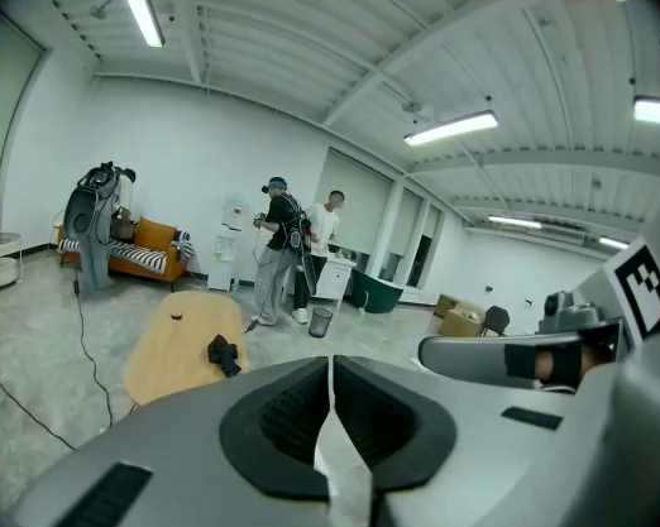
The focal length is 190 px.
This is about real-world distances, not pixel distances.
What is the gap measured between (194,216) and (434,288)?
5376 mm

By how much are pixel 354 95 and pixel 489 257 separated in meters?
5.10

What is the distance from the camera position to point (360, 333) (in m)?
2.25

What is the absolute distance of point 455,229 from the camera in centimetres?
457.7

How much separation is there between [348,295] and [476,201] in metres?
3.48

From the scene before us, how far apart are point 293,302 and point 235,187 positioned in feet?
5.58

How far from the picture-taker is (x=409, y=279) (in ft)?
14.65

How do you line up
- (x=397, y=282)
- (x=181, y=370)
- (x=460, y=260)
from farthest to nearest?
(x=460, y=260)
(x=397, y=282)
(x=181, y=370)

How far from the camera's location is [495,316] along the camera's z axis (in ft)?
8.25

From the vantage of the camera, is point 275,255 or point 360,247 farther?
point 360,247

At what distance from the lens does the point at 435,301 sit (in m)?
4.87

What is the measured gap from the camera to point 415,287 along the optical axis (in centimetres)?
462.1

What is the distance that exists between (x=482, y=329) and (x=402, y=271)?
2032 millimetres

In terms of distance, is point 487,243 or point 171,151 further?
point 487,243

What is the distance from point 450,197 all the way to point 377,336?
3809 mm

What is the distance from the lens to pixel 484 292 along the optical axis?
425.3cm

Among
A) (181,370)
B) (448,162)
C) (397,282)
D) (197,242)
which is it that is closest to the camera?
(181,370)

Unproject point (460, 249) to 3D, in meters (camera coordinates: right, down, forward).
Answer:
(3.802, -0.420, 4.887)

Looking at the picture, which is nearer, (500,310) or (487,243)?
(500,310)

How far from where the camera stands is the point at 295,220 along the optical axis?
1.68 meters

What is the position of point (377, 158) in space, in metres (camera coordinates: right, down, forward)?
(0.852, -1.903, 3.143)

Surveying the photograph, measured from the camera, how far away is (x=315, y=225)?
2297 mm

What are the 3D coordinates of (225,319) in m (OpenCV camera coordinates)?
(-0.600, 0.318, 0.990)
